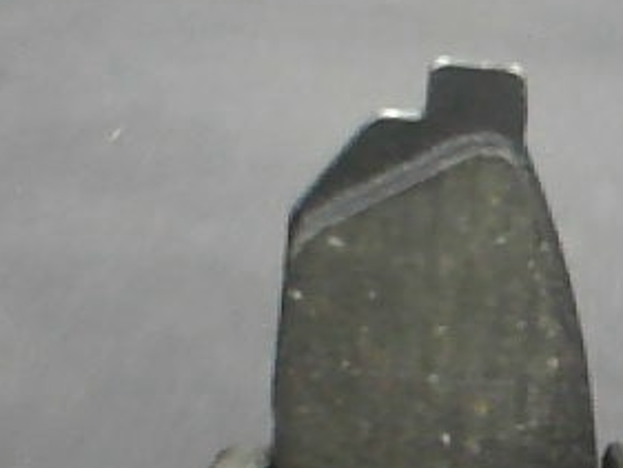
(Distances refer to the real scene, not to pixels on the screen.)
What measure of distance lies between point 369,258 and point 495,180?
19mm

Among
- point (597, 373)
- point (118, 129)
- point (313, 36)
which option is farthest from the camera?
point (313, 36)

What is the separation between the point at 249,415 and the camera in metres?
0.447

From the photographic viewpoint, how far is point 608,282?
0.492 meters

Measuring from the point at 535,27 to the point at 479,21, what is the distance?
0.036 m

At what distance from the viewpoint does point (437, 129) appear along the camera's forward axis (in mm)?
143

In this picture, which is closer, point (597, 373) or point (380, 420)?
point (380, 420)

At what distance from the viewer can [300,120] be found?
61.3cm

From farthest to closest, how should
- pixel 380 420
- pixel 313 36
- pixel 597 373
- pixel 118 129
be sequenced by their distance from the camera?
1. pixel 313 36
2. pixel 118 129
3. pixel 597 373
4. pixel 380 420

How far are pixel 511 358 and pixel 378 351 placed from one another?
17mm

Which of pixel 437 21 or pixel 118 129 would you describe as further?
pixel 437 21

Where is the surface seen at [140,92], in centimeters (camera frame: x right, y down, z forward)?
(-9.7, -8.1, 64.7)

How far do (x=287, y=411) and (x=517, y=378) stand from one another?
3.0cm

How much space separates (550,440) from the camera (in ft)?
0.436

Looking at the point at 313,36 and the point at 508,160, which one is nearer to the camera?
the point at 508,160

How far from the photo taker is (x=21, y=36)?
706 mm

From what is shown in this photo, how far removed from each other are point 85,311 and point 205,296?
5.2 centimetres

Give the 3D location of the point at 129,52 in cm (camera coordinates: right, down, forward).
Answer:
(-10.9, -11.0, 68.4)

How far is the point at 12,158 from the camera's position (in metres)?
0.601

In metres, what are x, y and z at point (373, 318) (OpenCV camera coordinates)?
(0.008, 0.010, 0.134)

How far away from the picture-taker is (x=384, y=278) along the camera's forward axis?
13.5 cm

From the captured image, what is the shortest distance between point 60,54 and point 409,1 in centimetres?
22.0

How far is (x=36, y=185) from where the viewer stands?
58.2cm
